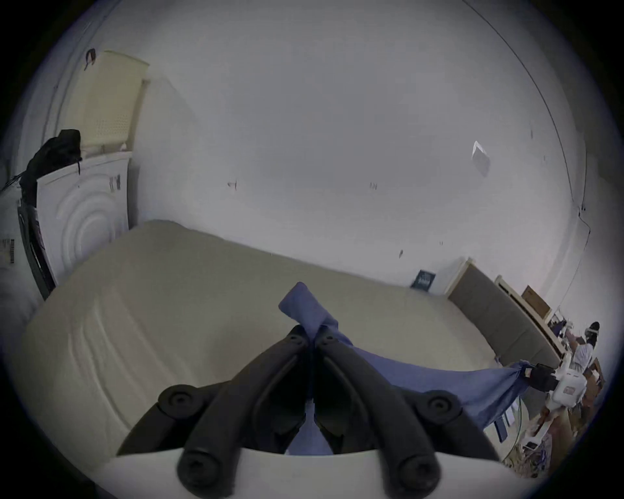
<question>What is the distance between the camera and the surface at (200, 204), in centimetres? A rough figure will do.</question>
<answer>79 centimetres.</answer>
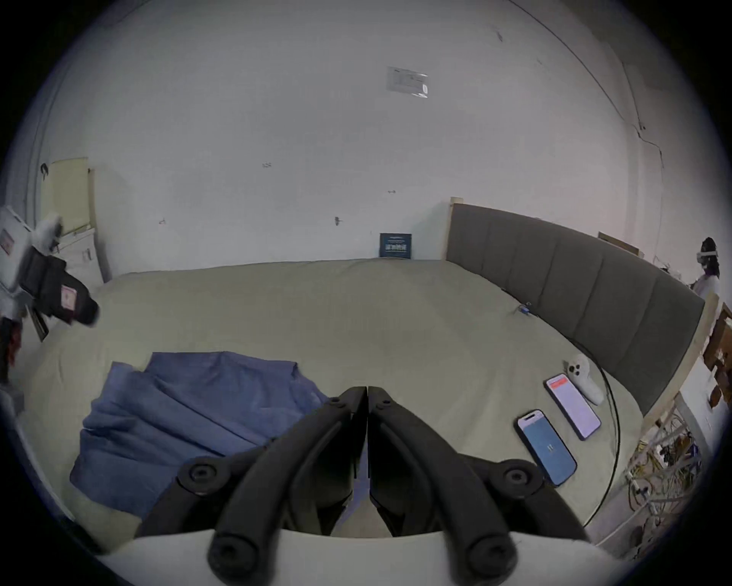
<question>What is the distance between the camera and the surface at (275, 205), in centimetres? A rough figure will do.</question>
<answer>91 centimetres.</answer>
